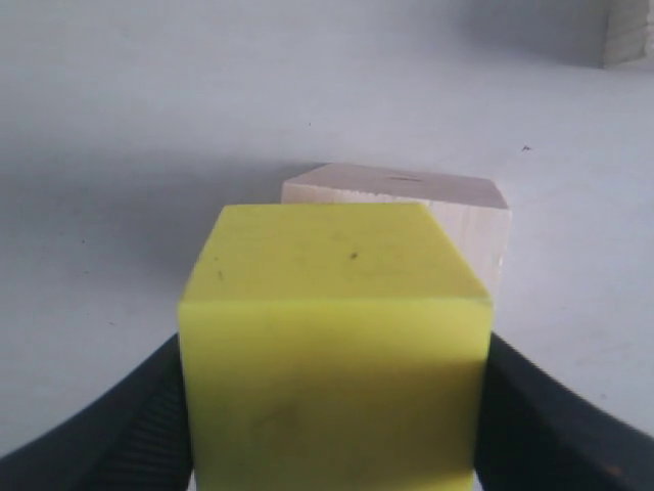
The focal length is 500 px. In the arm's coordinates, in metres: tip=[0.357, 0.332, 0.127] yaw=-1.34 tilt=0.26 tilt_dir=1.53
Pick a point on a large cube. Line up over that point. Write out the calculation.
Large cube: pixel (451, 205)
Where the gripper would land: (331, 367)
Error right in the image ≈ 0.025 m
Error up in the image ≈ 0.026 m
Image right, in the arm's axes = (cos(yaw), sin(yaw)) = (cos(-1.34), sin(-1.34)) = (0.229, -0.973)
Image up, in the arm's axes = (-sin(yaw), cos(yaw)) = (0.973, 0.229)
Move = error right × image right + error up × image up = 0.025 × (0.229, -0.973) + 0.026 × (0.973, 0.229) = (0.031, -0.018) m
Goal = tip + move = (0.357, 0.332) + (0.031, -0.018) = (0.388, 0.314) m
Length of the move = √(0.031² + (-0.018)²) = 0.036 m
Lined up before the move (within 0.02 m)? 0.036 ≥ 0.02, so no
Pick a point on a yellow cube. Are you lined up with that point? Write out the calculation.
Yellow cube: pixel (333, 348)
Where the gripper would land: (331, 367)
Error right in the image ≈ 0.006 m
Error up in the image ≈ 0.020 m
Image right, in the arm's axes = (cos(yaw), sin(yaw)) = (cos(-1.34), sin(-1.34)) = (0.229, -0.973)
Image up, in the arm's axes = (-sin(yaw), cos(yaw)) = (0.973, 0.229)
Move = error right × image right + error up × image up = 0.006 × (0.229, -0.973) + 0.020 × (0.973, 0.229) = (0.021, -0.001) m
Goal = tip + move = (0.357, 0.332) + (0.021, -0.001) = (0.378, 0.331) m
Length of the move = √(0.021² + (-0.001)²) = 0.021 m
Lined up (within 0.02 m)? 0.021 ≥ 0.02, so no
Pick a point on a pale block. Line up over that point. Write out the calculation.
Pale block: pixel (629, 37)
Where the gripper would land: (331, 367)
Error right in the image ≈ 0.084 m
Error up in the image ≈ 0.083 m
Image right, in the arm's axes = (cos(yaw), sin(yaw)) = (cos(-1.34), sin(-1.34)) = (0.229, -0.973)
Image up, in the arm's axes = (-sin(yaw), cos(yaw)) = (0.973, 0.229)
Move = error right × image right + error up × image up = 0.084 × (0.229, -0.973) + 0.083 × (0.973, 0.229) = (0.100, -0.063) m
Goal = tip + move = (0.357, 0.332) + (0.100, -0.063) = (0.457, 0.269) m
Length of the move = √(0.100² + (-0.063)²) = 0.118 m
Lined up before the move (within 0.02 m)? 0.118 ≥ 0.02, so no
